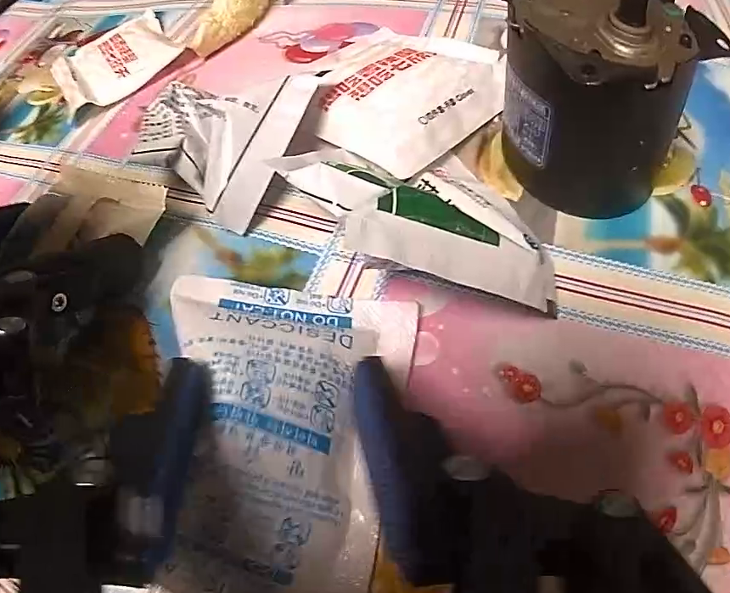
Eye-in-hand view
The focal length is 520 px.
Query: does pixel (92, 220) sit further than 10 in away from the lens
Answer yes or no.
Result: No
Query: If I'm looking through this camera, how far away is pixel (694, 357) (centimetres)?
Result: 12.6 cm
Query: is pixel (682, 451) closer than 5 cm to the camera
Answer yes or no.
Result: No
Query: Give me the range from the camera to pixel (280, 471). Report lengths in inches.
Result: 4.3 in
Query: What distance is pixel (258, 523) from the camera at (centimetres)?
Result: 10.7 cm
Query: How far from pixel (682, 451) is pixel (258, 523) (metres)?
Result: 0.106 m
